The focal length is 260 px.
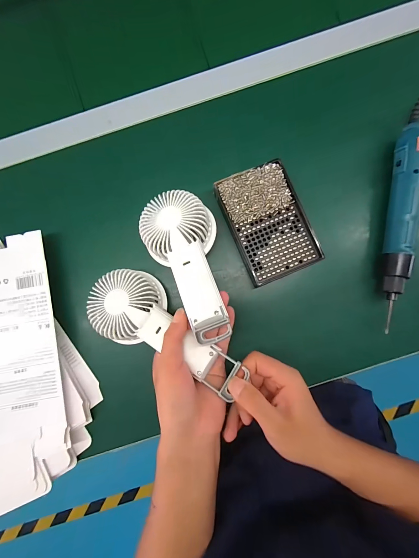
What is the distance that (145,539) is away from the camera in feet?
0.895

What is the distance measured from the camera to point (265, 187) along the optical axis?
1.033ft

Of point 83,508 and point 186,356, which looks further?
point 83,508

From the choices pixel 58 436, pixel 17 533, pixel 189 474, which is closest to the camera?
pixel 189 474

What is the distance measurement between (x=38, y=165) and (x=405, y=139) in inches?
17.81

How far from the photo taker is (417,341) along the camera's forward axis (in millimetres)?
323

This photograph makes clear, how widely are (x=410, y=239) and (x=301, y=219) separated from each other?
12.4 centimetres

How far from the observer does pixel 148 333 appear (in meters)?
0.281

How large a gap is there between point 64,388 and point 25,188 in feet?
0.830

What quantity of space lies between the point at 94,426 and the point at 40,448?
0.059 m

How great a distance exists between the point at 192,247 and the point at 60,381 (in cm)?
22.2

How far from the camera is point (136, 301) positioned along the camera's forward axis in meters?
0.285

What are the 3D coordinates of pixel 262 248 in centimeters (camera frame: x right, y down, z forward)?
(6.6, -3.8, 31.9)

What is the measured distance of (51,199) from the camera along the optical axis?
0.341 metres

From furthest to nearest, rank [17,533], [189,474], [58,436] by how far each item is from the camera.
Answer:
[17,533] > [58,436] > [189,474]

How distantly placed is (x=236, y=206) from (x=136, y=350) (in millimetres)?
232

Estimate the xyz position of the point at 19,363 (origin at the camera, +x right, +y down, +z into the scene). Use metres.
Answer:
(-0.223, 0.099, 0.300)

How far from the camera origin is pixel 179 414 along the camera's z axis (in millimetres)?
238

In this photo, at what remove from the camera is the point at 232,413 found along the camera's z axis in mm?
270

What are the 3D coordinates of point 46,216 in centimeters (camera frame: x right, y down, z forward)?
(-21.1, -8.1, 33.1)

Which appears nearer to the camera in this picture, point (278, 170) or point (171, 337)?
point (171, 337)

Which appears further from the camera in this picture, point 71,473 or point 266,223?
point 71,473

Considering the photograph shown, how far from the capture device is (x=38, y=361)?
301mm
